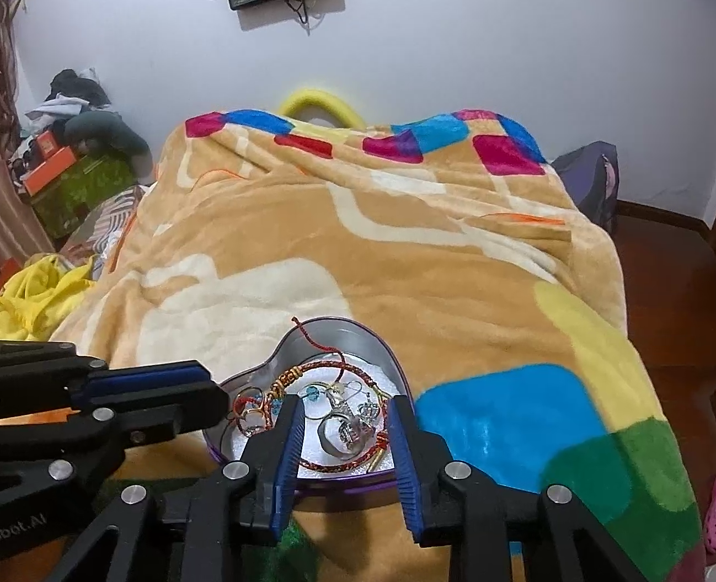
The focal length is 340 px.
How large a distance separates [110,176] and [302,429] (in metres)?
1.824

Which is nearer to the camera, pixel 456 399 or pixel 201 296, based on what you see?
pixel 456 399

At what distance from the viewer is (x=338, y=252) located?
263mm

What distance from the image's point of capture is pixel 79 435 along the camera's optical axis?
6.4 centimetres

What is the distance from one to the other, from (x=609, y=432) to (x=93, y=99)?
2.008 m

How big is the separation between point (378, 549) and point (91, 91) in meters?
1.972

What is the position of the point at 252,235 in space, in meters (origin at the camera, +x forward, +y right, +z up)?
(0.282, -0.090, 0.049)

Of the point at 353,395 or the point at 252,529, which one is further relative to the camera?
the point at 353,395

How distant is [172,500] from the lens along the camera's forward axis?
62 mm

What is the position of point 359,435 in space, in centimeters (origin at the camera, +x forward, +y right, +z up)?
(14.2, 0.1, -6.4)

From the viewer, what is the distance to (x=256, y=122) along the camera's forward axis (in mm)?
605

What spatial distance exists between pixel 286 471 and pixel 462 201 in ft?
1.452

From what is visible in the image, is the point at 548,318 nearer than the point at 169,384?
No

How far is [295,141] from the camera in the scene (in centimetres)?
58.1

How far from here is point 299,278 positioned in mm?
252

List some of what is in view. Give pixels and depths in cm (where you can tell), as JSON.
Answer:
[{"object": "silver ring", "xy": [337, 436]}, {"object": "purple heart-shaped tin", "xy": [358, 333], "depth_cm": 18.1}]

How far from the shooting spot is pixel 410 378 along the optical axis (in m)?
0.185

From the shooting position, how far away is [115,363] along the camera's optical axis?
8.47 inches
